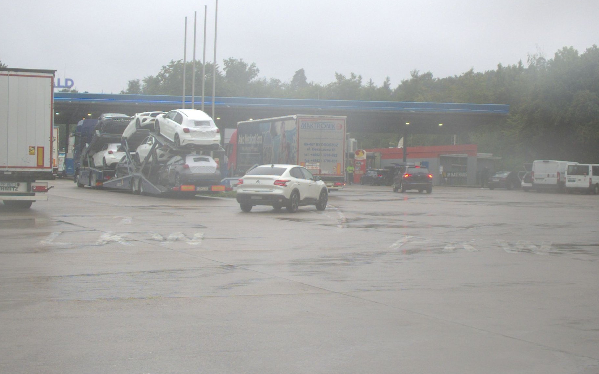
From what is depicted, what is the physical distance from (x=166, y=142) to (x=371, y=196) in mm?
12036

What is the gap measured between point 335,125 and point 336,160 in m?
1.73

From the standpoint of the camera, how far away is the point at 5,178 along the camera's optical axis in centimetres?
3102

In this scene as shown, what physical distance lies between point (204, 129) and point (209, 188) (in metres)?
2.39

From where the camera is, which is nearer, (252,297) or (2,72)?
(252,297)

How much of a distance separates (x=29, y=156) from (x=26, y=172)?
0.45 metres

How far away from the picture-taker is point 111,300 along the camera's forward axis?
38.1 ft

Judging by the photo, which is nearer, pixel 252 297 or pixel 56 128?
pixel 252 297

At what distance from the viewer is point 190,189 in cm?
4514

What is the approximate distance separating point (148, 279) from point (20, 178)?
18485 mm

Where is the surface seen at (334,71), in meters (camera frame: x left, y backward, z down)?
(-1.69, -54.71, -5.60)

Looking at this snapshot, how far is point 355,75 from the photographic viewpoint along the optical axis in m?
55.1

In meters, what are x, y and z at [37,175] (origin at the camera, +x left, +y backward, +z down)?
(7.40, -31.56, -0.33)

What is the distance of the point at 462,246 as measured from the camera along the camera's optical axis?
20895mm

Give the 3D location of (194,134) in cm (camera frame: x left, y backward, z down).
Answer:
(424, -4528, -210)

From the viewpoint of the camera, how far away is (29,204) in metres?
31.5

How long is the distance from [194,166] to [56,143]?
13803 millimetres

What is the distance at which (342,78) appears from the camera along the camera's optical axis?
181 ft

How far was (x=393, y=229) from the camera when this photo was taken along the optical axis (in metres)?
25.8

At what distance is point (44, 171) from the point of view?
31.6 meters
